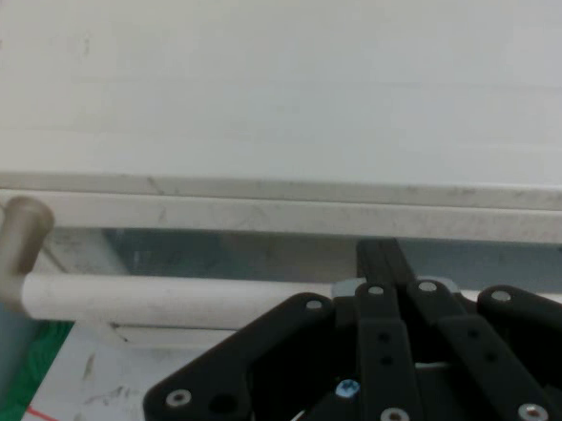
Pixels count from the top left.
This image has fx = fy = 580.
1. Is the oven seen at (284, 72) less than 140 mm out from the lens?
No.
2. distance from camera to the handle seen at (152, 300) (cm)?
24.5
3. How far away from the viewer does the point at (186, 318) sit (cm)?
25.0
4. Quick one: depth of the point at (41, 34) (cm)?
29.0
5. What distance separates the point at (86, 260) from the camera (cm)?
34.9
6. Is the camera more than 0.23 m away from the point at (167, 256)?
Yes.
